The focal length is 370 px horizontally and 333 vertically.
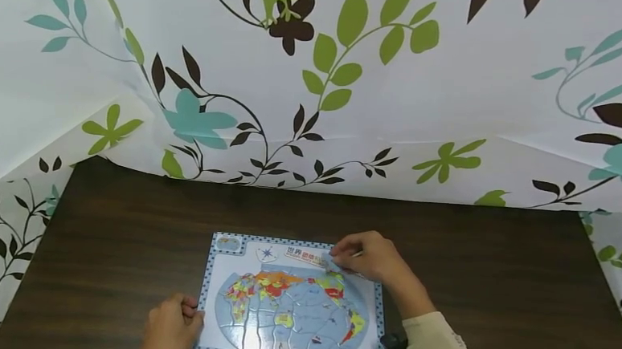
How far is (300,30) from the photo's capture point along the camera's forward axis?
0.353 meters

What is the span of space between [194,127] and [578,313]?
0.657 metres

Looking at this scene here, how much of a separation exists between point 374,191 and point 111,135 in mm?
456

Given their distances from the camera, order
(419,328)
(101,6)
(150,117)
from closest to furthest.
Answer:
(101,6), (419,328), (150,117)

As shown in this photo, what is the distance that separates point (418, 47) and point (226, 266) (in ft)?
1.496

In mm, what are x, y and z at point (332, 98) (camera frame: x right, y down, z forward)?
(23, -96, 441)

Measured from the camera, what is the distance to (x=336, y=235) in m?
0.680

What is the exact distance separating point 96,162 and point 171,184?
16.7 centimetres

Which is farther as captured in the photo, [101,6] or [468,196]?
[468,196]

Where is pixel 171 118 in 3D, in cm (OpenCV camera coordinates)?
(-17.9, -8.1, 45.9)

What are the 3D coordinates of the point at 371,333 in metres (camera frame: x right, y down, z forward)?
(0.094, 0.280, 0.582)

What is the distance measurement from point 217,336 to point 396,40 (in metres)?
0.499

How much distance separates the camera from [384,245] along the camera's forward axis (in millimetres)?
550

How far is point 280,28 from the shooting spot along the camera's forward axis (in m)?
0.348

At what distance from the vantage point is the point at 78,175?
68.1 centimetres

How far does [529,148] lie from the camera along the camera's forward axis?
1.882 feet

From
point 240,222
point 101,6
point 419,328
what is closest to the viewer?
point 101,6

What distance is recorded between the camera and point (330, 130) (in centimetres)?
49.9

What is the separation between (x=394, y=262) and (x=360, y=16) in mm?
346

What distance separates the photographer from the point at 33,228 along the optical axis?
0.563 meters

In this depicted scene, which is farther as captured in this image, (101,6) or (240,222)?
(240,222)

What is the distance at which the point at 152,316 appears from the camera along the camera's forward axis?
468 millimetres
